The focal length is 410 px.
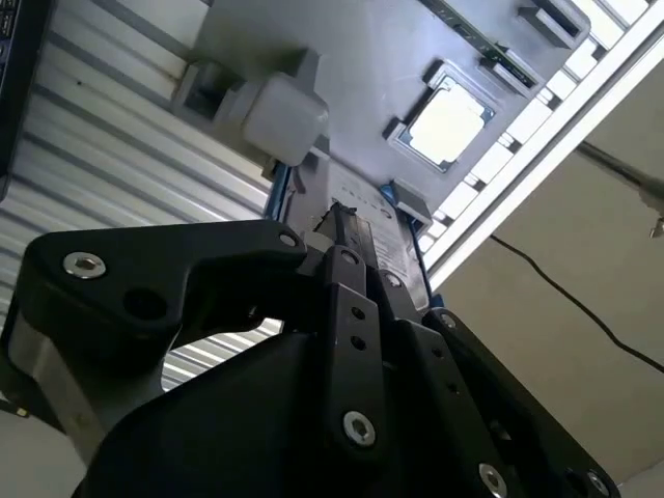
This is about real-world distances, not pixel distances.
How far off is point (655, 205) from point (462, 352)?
0.472 metres

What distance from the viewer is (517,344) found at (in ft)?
5.142

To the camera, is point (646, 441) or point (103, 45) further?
point (646, 441)

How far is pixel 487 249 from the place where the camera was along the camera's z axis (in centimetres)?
132.3

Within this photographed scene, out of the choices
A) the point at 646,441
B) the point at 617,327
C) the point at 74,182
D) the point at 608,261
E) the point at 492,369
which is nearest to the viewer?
the point at 492,369

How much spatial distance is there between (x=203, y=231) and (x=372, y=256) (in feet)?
0.205

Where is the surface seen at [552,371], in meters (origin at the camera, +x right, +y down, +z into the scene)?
(0.905, 0.509, 1.658)

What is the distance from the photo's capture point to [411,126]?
0.291 meters

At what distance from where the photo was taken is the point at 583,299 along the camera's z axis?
4.721 feet

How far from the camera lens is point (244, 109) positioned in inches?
11.60

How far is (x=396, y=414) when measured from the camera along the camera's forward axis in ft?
0.274

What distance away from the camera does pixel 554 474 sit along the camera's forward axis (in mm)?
78

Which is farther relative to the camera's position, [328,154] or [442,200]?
[442,200]

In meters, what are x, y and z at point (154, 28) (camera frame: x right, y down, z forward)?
(-0.118, -0.146, 0.272)

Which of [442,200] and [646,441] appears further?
[646,441]

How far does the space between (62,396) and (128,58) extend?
280 mm

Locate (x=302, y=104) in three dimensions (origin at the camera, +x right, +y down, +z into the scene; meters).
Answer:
(-0.011, -0.056, 0.161)

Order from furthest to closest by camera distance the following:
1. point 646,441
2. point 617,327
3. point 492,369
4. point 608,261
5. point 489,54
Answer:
point 646,441, point 617,327, point 608,261, point 489,54, point 492,369

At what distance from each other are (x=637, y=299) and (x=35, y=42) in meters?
1.767

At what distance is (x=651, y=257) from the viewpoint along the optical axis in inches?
52.63

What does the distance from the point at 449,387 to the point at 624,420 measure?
233.6 centimetres

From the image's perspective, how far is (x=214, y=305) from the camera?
0.322 ft

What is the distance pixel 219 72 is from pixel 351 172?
116 millimetres
